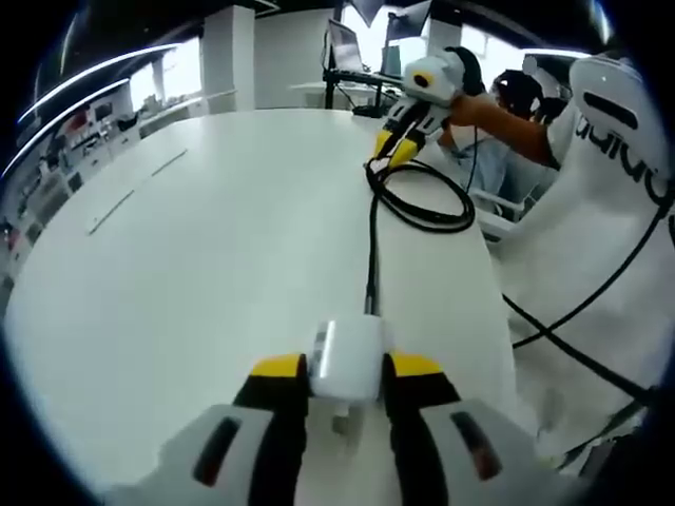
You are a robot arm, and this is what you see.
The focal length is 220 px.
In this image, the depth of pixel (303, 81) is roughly 373 cm.
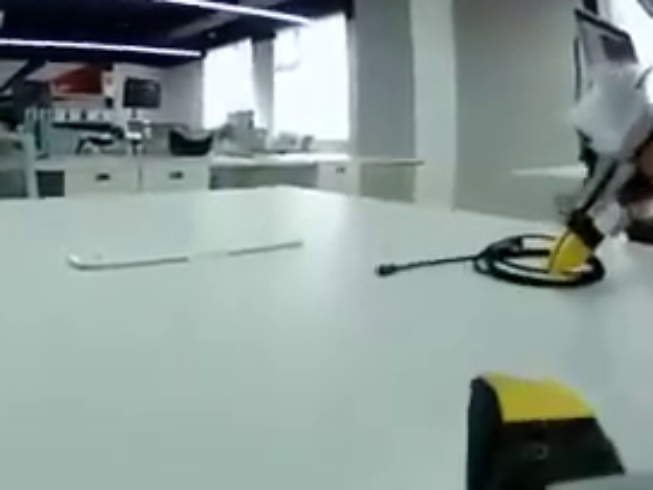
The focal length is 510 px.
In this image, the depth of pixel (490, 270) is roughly 54 cm.
